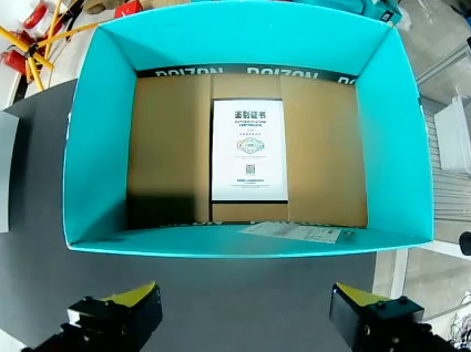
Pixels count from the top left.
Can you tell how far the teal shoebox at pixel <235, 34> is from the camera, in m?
about 0.250 m
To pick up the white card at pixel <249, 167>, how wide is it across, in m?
about 0.111 m
